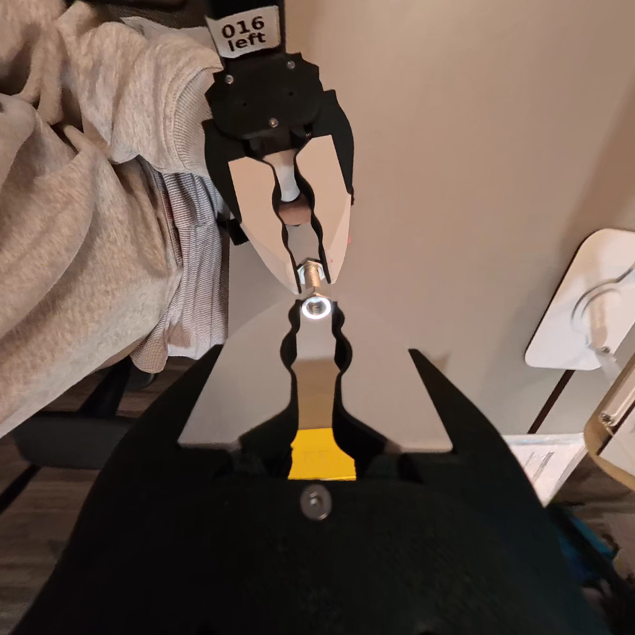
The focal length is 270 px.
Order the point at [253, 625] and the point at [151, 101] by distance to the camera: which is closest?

point at [253, 625]

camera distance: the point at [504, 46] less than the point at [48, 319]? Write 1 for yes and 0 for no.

0

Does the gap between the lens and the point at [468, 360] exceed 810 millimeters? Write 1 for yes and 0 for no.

0

